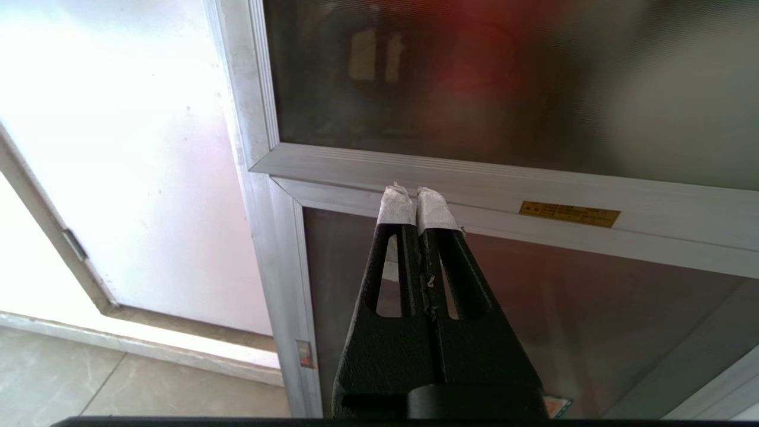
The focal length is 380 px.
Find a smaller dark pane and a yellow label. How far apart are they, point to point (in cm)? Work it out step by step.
Smaller dark pane: at (593, 308), depth ≈ 44.4 cm
Yellow label: at (568, 213), depth ≈ 36.4 cm
Gap across the image ≈ 13.1 cm
Depth gap = 44.4 − 36.4 = 8.0 cm
Straight-line distance = √(gap across the image² + depth gap²) = √(13.1² + 8.0²) = 15.3 cm
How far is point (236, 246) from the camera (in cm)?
83.2
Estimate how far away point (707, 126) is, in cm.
29.9
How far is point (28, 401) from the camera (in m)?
1.070
